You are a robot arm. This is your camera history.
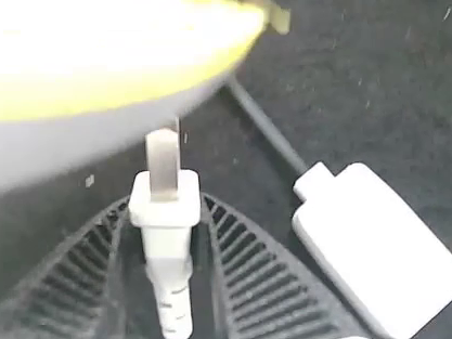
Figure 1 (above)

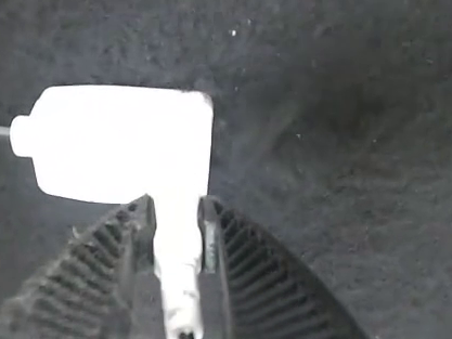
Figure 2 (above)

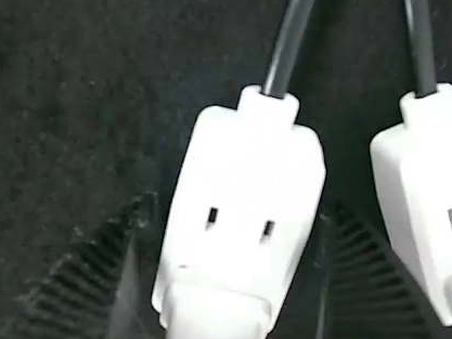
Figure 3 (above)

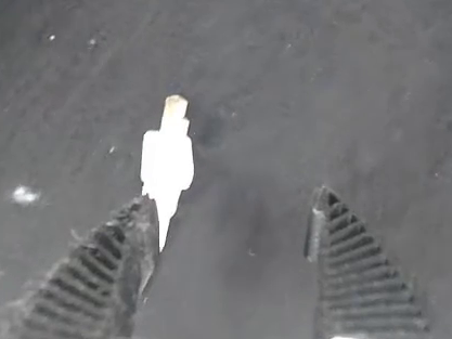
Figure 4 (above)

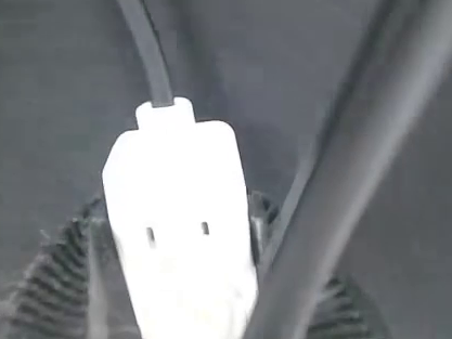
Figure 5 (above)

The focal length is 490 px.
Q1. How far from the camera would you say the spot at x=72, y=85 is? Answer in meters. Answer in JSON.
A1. {"estimate_m": 0.123}

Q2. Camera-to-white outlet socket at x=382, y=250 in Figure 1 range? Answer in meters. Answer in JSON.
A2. {"estimate_m": 0.153}

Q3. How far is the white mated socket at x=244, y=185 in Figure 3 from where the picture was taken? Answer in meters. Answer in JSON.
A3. {"estimate_m": 0.102}

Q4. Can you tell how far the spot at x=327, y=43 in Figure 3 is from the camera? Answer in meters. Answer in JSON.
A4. {"estimate_m": 0.115}

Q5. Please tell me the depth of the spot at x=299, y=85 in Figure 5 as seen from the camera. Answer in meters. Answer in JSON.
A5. {"estimate_m": 0.126}

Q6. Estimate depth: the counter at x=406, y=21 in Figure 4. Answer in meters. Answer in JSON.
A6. {"estimate_m": 0.151}

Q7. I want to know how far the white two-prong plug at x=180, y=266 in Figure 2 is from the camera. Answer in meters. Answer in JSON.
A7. {"estimate_m": 0.121}

